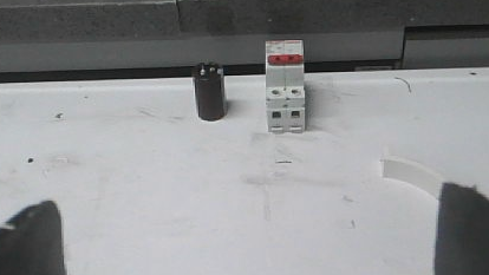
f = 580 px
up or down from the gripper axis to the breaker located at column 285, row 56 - down
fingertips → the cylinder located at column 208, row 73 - 42.8 cm
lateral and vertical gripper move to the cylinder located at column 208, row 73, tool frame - 3.8 cm to the left; 11.1 cm down
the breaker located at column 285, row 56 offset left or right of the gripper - 3.2 cm to the right
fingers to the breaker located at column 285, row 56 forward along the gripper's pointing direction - 39.8 cm
